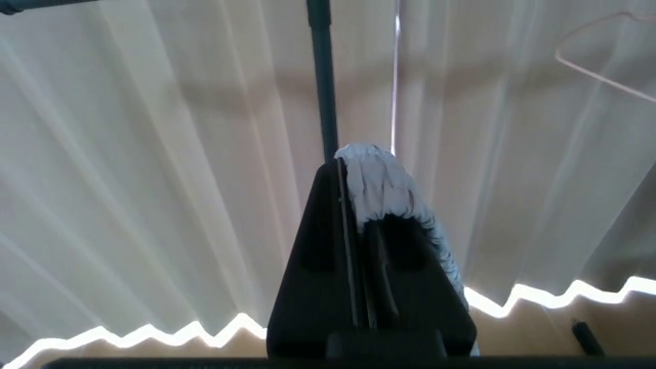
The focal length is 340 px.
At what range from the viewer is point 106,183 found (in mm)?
740

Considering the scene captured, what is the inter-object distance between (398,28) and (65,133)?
66.8 centimetres

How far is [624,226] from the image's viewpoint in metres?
0.904

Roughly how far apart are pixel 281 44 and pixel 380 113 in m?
0.226

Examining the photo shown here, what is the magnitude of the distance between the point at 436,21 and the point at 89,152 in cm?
72.0

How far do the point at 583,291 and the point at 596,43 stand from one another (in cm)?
88.7

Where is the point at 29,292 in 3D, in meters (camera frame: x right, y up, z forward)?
(-0.883, -0.324, 0.992)

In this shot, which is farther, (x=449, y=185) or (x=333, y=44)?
(x=449, y=185)

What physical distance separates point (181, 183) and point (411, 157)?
0.521 m

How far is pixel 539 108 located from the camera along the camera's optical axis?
0.673 m

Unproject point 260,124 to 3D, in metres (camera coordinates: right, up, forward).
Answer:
(-0.130, 0.119, 0.671)

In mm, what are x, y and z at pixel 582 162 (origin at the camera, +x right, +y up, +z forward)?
(587, 49, 760)

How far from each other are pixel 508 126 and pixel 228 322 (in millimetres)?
1051

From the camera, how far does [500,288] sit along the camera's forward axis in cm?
106.8

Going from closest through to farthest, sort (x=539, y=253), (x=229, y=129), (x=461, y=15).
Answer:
(x=461, y=15)
(x=229, y=129)
(x=539, y=253)

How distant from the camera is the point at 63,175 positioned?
731mm

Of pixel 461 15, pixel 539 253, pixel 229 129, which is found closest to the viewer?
pixel 461 15

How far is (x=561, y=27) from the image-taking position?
1.895ft

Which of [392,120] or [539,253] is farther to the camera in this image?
[539,253]

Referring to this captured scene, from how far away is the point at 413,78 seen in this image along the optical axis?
614 mm

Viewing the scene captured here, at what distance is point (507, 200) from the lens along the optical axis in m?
0.828

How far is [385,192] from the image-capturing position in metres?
0.104
